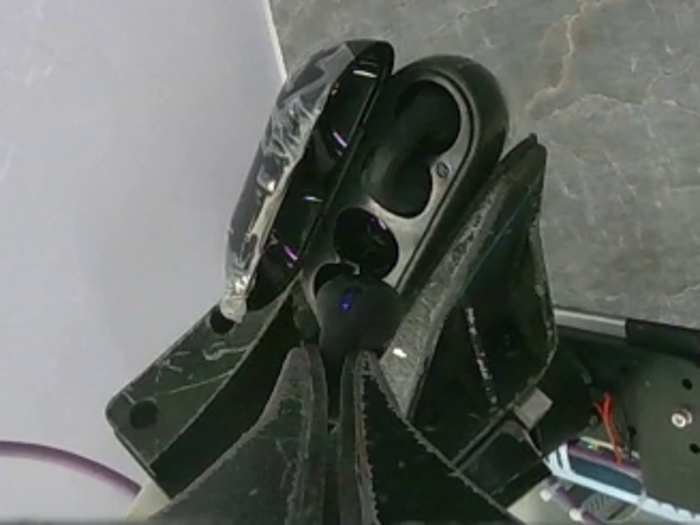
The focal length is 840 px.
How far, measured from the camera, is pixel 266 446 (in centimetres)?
9.8

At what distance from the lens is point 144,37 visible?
66.6 centimetres

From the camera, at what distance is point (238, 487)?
0.085 meters

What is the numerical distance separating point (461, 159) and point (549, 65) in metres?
0.327

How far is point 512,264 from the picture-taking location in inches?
7.65

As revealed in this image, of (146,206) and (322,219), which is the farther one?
(146,206)

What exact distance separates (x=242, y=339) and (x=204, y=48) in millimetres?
535

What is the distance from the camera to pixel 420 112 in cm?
15.9

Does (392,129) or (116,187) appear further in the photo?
(116,187)

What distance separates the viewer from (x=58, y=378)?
2.136 feet

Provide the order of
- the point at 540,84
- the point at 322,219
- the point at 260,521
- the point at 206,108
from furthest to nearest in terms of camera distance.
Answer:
the point at 206,108 → the point at 540,84 → the point at 322,219 → the point at 260,521

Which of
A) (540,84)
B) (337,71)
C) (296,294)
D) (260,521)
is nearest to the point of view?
(260,521)

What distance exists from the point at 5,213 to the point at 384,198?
0.518 metres

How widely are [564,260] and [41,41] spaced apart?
1.341 ft

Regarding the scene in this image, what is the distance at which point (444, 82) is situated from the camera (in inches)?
6.16

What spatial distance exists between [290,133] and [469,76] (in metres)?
0.036

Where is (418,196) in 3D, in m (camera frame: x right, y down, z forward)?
(0.014, -0.013, 0.166)

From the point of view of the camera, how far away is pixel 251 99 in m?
0.732

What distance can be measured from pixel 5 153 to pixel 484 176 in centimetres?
52.6

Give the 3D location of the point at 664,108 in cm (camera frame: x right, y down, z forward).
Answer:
(15.7, -7.7, 41.5)

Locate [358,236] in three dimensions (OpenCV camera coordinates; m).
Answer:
(0.002, -0.006, 0.182)

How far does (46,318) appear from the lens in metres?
0.640

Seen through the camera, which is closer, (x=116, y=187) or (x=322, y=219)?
(x=322, y=219)
